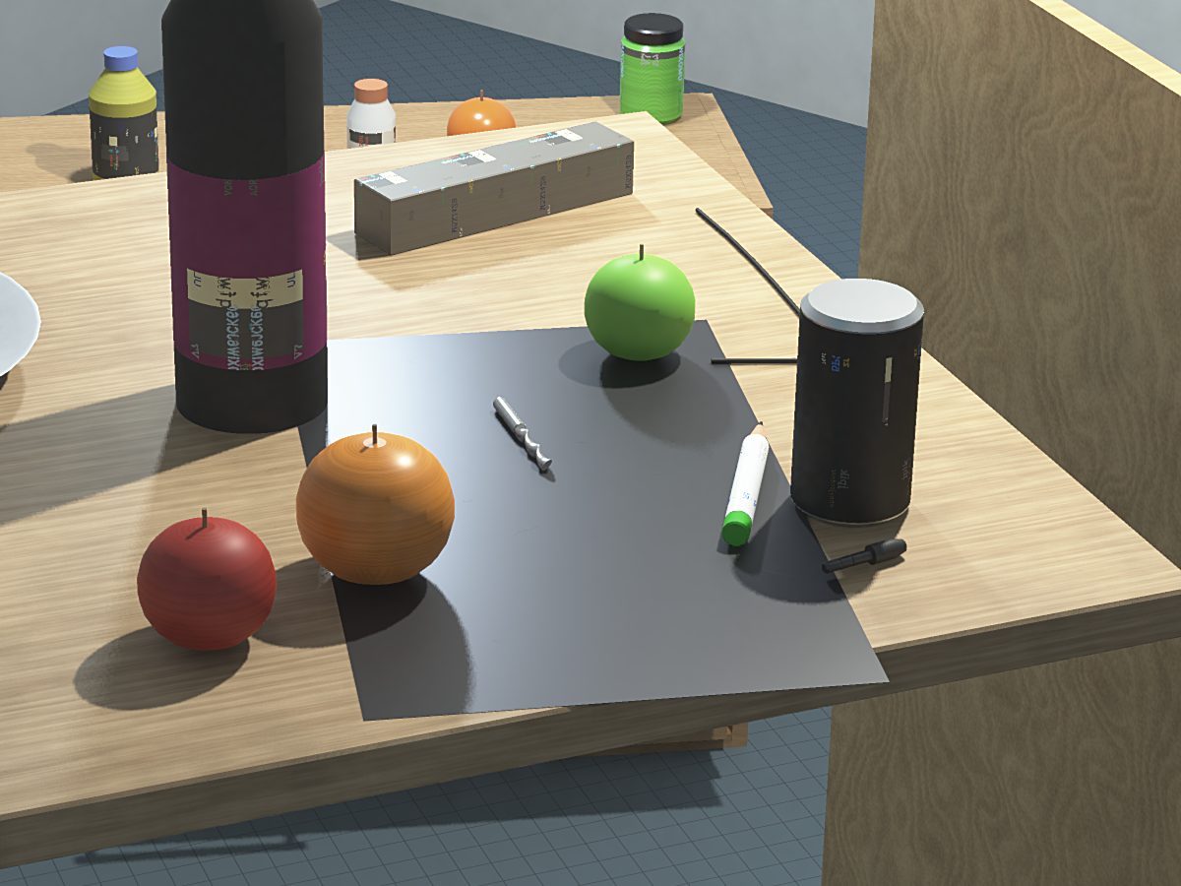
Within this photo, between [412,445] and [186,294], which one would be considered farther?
[186,294]

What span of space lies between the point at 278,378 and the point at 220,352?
36mm

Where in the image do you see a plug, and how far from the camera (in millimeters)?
[868,555], 1765 millimeters

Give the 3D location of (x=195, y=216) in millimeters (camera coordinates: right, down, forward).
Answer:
(-219, -125, 1845)

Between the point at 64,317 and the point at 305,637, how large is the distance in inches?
16.76

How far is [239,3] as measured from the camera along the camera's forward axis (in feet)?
5.89

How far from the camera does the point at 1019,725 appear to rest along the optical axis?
93.82 inches

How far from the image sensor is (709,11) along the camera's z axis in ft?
16.29

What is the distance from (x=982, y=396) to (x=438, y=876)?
95.5 cm

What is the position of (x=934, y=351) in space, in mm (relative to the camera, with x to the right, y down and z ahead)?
(249, -66, 2419)

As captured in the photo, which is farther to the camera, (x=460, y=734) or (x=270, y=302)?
(x=270, y=302)

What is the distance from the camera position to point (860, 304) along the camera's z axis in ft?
5.82

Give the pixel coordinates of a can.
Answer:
(856,402)

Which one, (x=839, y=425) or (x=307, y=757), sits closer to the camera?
(x=307, y=757)

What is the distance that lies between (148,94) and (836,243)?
1.62 m

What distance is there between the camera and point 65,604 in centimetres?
171.5

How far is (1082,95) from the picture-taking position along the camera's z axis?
2.16 meters

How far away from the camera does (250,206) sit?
1835mm

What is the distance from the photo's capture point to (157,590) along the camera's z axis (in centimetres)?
164.5
